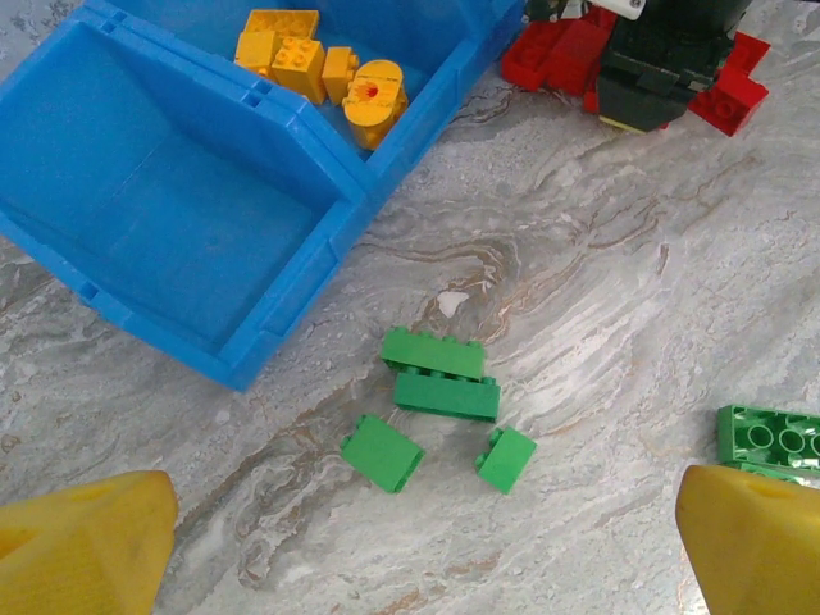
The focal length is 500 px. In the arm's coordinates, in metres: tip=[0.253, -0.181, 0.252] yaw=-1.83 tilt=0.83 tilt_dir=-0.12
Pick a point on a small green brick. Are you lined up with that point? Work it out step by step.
Small green brick: at (433, 393)
Going straight down, the gripper lands at: (481, 504)
Gap right in the image ≈ -0.025 m
Gap up in the image ≈ 0.063 m
Image right, in the arm's axes = (cos(yaw), sin(yaw)) = (cos(-1.83), sin(-1.83)) = (-0.256, -0.967)
Image up, in the arm's axes = (-sin(yaw), cos(yaw)) = (0.967, -0.256)
Move = gap right × image right + gap up × image up = -0.025 × (-0.256, -0.967) + 0.063 × (0.967, -0.256) = (0.067, 0.008) m
Target = tip + move = (0.253, -0.181) + (0.067, 0.008) = (0.320, -0.173) m
Distance to move = √(0.067² + 0.008²) = 0.067 m
Lined up (within 0.02 m)? 0.067 ≥ 0.02, so no
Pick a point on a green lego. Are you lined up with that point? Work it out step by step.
Green lego: at (382, 454)
Going straight down, the gripper lands at: (481, 504)
Gap right in the image ≈ -0.056 m
Gap up in the image ≈ 0.028 m
Image right, in the arm's axes = (cos(yaw), sin(yaw)) = (cos(-1.83), sin(-1.83)) = (-0.256, -0.967)
Image up, in the arm's axes = (-sin(yaw), cos(yaw)) = (0.967, -0.256)
Move = gap right × image right + gap up × image up = -0.056 × (-0.256, -0.967) + 0.028 × (0.967, -0.256) = (0.041, 0.047) m
Target = tip + move = (0.253, -0.181) + (0.041, 0.047) = (0.294, -0.134) m
Distance to move = √(0.041² + 0.047²) = 0.062 m
Lined up (within 0.02 m)? 0.062 ≥ 0.02, so no
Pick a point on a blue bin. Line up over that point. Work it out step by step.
Blue bin: at (197, 199)
Going straight down, the gripper lands at: (481, 504)
Gap right in the image ≈ -0.222 m
Gap up in the image ≈ 0.234 m
Image right, in the arm's axes = (cos(yaw), sin(yaw)) = (cos(-1.83), sin(-1.83)) = (-0.256, -0.967)
Image up, in the arm's axes = (-sin(yaw), cos(yaw)) = (0.967, -0.256)
Move = gap right × image right + gap up × image up = -0.222 × (-0.256, -0.967) + 0.234 × (0.967, -0.256) = (0.283, 0.155) m
Target = tip + move = (0.253, -0.181) + (0.283, 0.155) = (0.536, -0.026) m
Distance to move = √(0.283² + 0.155²) = 0.323 m
Lined up before moving (within 0.02 m)? 0.323 ≥ 0.02, so no
